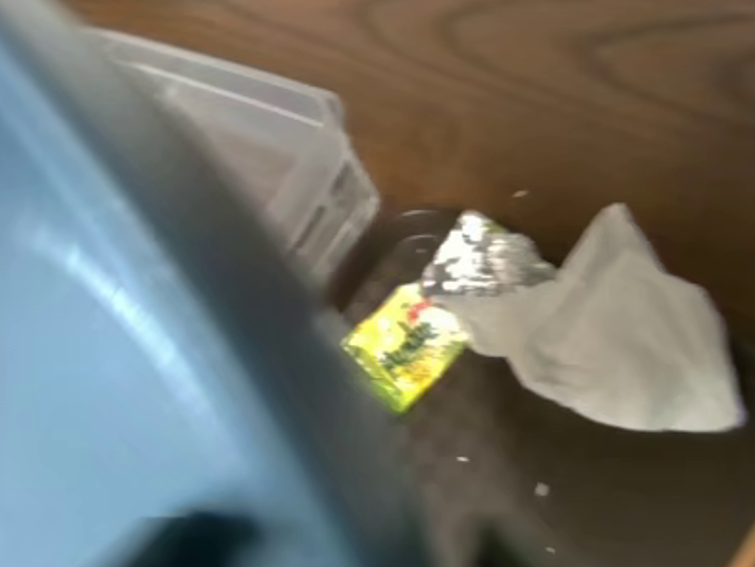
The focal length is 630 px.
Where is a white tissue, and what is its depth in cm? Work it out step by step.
Location: (605, 334)
Edge pixels: (535, 390), (708, 297)
Apparent size = sqrt((708 - 535)**2 + (390 - 297)**2) = 196 px
Actual size ~ 9.5 cm
Depth = focal length * actual size / apparent size = 630 * 9.5 / 196 = 30.5 cm
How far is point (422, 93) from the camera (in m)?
0.46
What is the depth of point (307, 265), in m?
0.40
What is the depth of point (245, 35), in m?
0.58
